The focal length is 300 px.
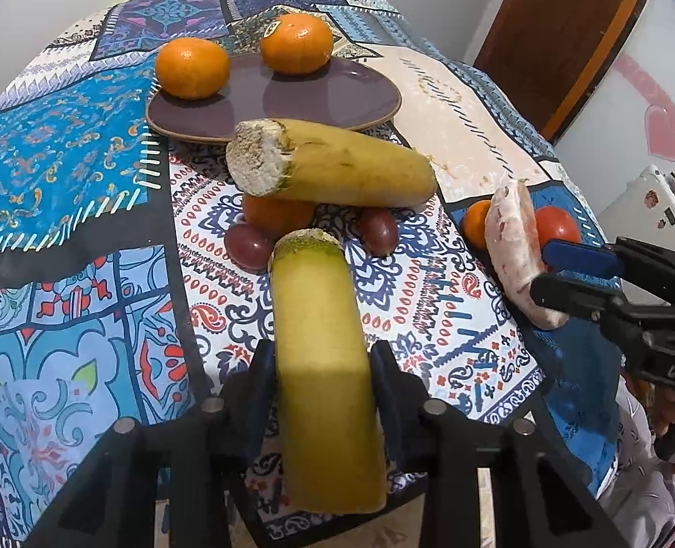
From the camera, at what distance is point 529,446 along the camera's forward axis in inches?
2.24

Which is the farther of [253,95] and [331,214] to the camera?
[253,95]

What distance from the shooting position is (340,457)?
0.085 meters

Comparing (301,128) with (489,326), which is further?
(489,326)

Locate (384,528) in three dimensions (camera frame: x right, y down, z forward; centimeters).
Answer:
(2.1, 10.5, 9.1)

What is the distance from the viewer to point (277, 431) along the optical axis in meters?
0.106

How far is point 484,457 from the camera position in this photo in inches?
2.44

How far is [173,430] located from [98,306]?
0.092 metres

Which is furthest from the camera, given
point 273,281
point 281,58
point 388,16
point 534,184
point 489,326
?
point 388,16

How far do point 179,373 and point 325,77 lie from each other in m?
0.261

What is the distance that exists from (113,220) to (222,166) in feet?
0.246

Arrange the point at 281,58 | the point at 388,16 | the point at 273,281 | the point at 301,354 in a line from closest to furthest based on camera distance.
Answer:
1. the point at 301,354
2. the point at 273,281
3. the point at 281,58
4. the point at 388,16

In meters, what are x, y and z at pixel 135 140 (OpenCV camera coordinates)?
(-0.135, -0.090, 0.156)

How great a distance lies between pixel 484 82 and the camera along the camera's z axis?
326 mm

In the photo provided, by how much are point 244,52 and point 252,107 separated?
0.142 metres

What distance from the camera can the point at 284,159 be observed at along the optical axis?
0.101 meters

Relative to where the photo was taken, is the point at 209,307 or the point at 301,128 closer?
the point at 301,128

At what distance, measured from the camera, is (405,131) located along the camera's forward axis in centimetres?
22.1

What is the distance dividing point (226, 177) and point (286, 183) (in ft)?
0.265

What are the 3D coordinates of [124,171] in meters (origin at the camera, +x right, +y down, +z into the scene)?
(-0.130, -0.063, 0.144)

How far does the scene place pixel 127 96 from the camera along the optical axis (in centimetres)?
17.5

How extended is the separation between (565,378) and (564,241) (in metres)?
0.087

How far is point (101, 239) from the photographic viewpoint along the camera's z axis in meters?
0.126
